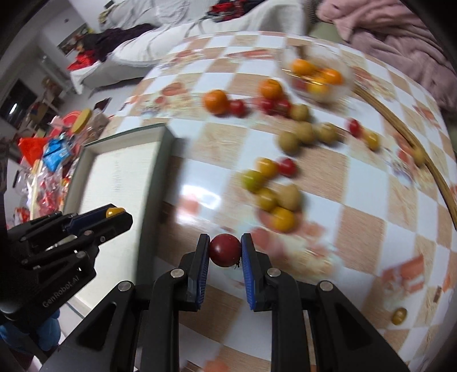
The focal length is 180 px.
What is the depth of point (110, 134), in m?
0.295
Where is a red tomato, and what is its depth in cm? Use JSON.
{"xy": [225, 249], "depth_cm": 10.6}
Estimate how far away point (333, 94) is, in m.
0.169
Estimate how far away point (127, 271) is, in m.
0.186
